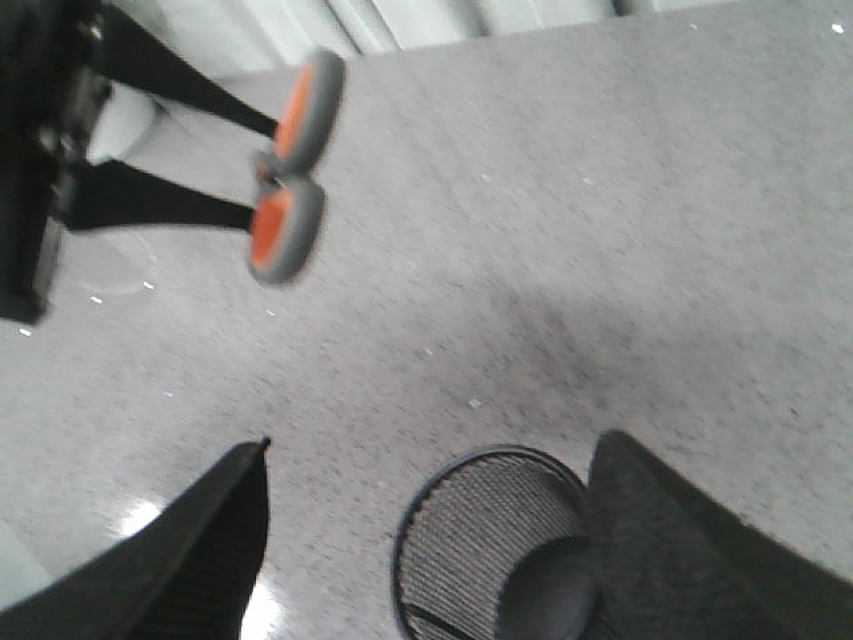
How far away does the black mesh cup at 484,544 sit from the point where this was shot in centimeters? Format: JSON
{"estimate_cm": 31}
